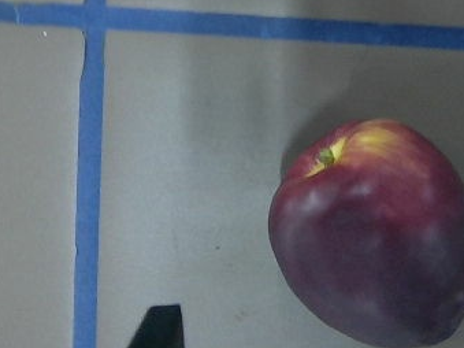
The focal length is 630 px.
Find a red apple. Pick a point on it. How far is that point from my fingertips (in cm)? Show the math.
Where the fingertips would meet: at (373, 316), depth ≈ 16.0 cm
Red apple: at (377, 236), depth ≈ 21.8 cm
Forward = object depth - fingertip depth = 21.8 - 16.0 = 5.8 cm
Right of the fingertips ≈ 0.6 cm
Down from the fingertips ≈ -0.7 cm
Distance = √(forward² + right² + down²) = √(5.8² + 0.6² + (-0.7)²) = 5.9 cm
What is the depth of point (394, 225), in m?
0.218
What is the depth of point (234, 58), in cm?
26.4
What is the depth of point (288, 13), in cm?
26.3
